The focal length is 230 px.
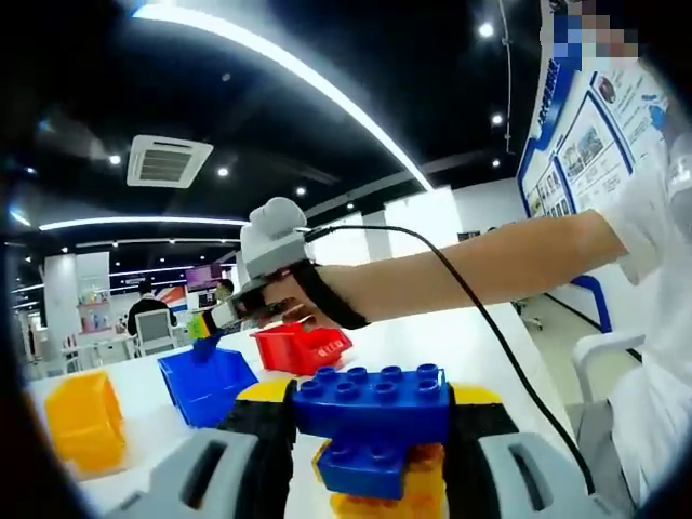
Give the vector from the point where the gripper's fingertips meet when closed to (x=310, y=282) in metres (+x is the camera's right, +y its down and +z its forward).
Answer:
(-0.045, -0.047, 0.084)

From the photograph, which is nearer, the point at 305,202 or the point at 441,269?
the point at 441,269

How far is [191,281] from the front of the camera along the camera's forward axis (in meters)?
2.677

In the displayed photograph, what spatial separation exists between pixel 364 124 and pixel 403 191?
278.5 cm

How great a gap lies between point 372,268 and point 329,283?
0.042 meters

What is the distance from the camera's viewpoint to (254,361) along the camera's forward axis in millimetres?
477

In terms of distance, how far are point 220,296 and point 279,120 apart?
2.179 meters

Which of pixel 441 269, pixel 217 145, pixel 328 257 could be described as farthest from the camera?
pixel 328 257

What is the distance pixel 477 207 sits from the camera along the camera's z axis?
13.978 ft

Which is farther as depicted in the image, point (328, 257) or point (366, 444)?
point (328, 257)

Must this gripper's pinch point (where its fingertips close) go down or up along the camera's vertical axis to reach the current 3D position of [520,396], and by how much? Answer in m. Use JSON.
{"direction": "down", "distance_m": 0.068}

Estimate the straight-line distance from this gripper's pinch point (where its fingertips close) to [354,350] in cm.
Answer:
36.2

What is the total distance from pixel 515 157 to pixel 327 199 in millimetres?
4082

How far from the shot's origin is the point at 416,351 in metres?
0.390

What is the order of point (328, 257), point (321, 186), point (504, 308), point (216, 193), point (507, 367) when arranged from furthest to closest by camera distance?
point (328, 257), point (321, 186), point (216, 193), point (504, 308), point (507, 367)

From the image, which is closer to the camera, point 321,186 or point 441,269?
point 441,269

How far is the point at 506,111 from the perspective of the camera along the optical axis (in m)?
2.122

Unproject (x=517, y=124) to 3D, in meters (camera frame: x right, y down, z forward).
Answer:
(2.402, -2.397, 2.299)

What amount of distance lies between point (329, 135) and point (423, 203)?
2.791 m

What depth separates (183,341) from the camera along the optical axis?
2.126 m

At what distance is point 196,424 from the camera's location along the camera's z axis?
15.8 cm

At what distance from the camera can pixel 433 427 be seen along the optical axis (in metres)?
0.074

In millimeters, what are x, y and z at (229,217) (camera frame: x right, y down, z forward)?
(-2551, -1187, 3751)

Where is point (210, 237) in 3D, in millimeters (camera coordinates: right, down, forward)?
(-3547, -986, 4412)

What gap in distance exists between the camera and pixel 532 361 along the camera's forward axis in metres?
0.223

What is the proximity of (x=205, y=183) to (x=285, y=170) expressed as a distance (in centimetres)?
130.7

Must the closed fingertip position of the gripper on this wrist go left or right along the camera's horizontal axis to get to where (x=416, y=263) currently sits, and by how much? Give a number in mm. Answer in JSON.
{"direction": "right", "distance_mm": 50}
